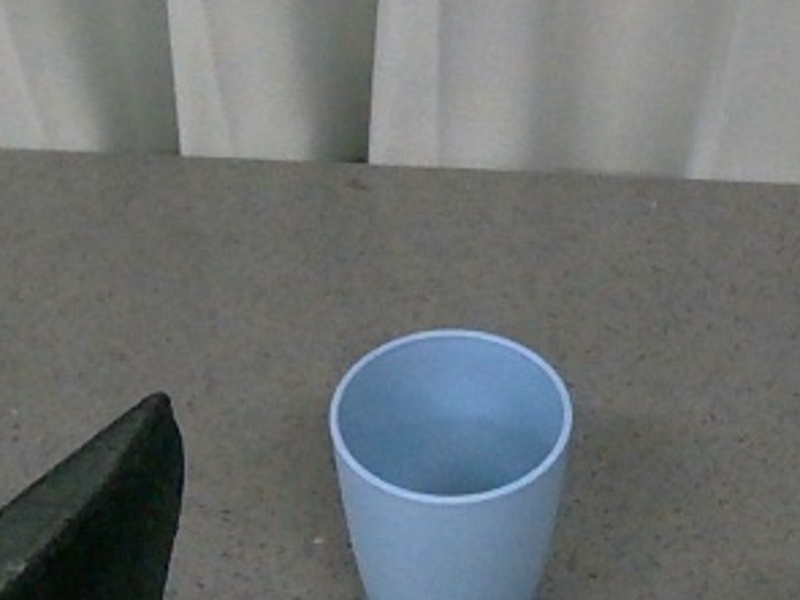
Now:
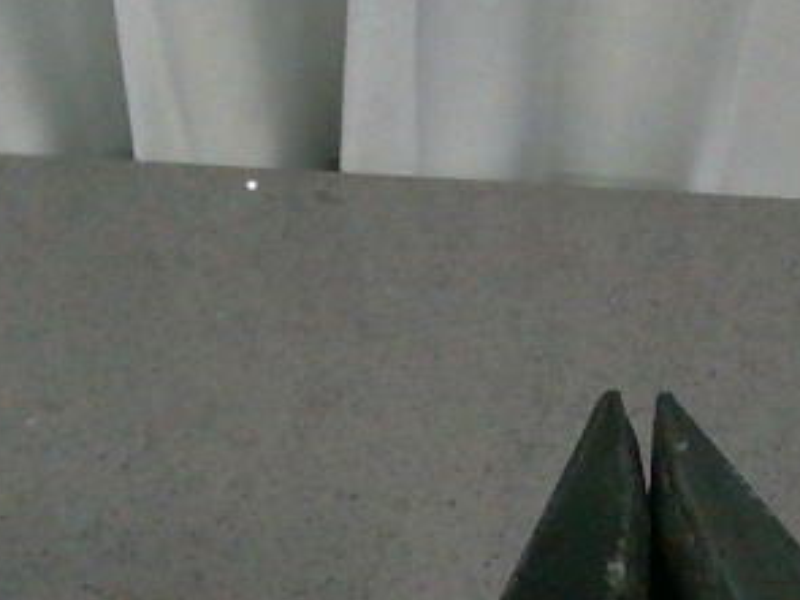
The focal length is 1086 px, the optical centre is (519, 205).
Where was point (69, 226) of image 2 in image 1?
[124, 211]
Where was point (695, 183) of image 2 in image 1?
[691, 171]
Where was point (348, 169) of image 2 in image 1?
[376, 162]
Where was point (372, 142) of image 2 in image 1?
[398, 136]
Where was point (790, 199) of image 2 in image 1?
[779, 184]
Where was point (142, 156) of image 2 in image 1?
[188, 151]
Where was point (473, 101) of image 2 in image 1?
[490, 96]
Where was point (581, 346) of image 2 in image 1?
[592, 305]
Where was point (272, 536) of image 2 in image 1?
[323, 458]
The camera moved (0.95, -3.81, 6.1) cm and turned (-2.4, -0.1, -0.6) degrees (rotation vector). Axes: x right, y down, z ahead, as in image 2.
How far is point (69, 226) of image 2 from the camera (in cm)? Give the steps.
Match in image 1: (124, 211)
Lens distortion: small
Corrected for the turn = (124, 211) rotated by (2.4, 0.1, 0.6) degrees = (126, 161)
Disparity in y = 161 - 226 = -65 px
Pixels from centre = 161 - 205 = -44 px
Depth = (focal length * move down - pixels from centre * move ahead) / disparity = (1086 * (-3.81) - (-44) * 6.1) / (-65) = (-4137.66 - (-268.4)) / (-65) = -3869.26 / (-65) = 59.5 cm
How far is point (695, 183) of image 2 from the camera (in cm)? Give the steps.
Match in image 1: (691, 171)
Lens distortion: small
Corrected for the turn = (691, 171) rotated by (2.4, 0.1, 0.6) degrees = (694, 127)
Disparity in y = 127 - 183 = -56 px
Pixels from centre = 127 - 205 = -78 px
Depth = (focal length * move down - pixels from centre * move ahead) / disparity = (1086 * (-3.81) - (-78) * 6.1) / (-56) = (-4137.66 - (-475.8)) / (-56) = -3661.86 / (-56) = 65.4 cm
